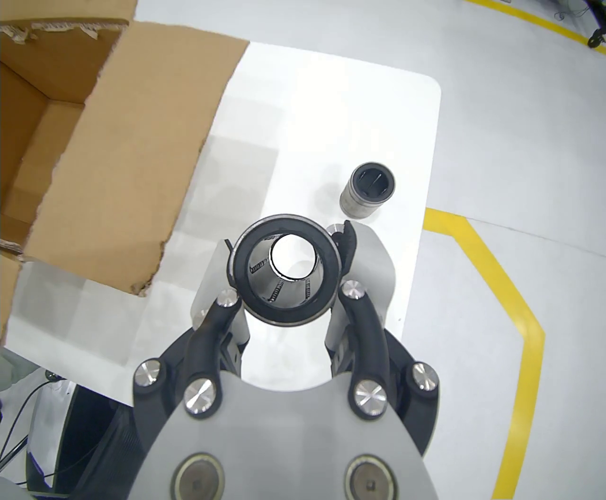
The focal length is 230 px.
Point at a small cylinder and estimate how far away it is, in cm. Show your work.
Position in the image: (371, 184)
Endpoints: (351, 175), (380, 205)
Size in the image = √((380 − 351)² + (205 − 175)²) = 42 px
True size ≈ 4.8 cm
Distance from the camera = focal length × true size / size in the image = 230 × 4.8 / 42 = 26.3 cm
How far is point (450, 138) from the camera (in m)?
0.99
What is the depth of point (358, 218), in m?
0.32
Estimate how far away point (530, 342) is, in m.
0.81
